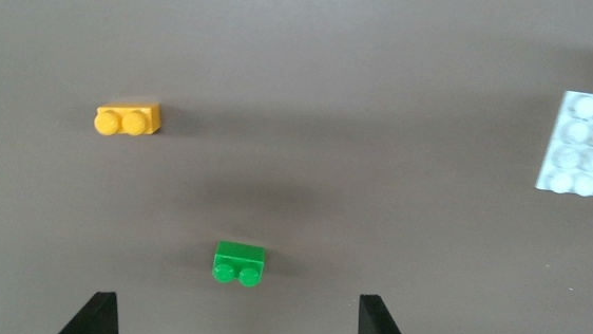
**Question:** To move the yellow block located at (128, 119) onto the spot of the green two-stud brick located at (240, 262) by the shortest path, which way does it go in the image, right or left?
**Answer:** right

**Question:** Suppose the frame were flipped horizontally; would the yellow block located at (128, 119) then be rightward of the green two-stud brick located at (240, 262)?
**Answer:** yes

